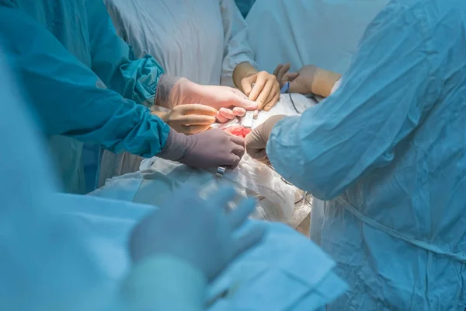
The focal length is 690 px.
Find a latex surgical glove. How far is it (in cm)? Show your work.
Location: (196, 231)
Edges: (130, 239), (262, 226)
Size in the image = √((262 − 130)² + (239 − 226)²) = 133 px
Real size ≈ 16.0 cm
Depth = focal length × real size ÷ size in the image = 690 × 16.0 ÷ 133 = 83.0 cm
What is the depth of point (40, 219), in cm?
75.5
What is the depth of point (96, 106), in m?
1.240
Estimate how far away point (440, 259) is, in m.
1.190
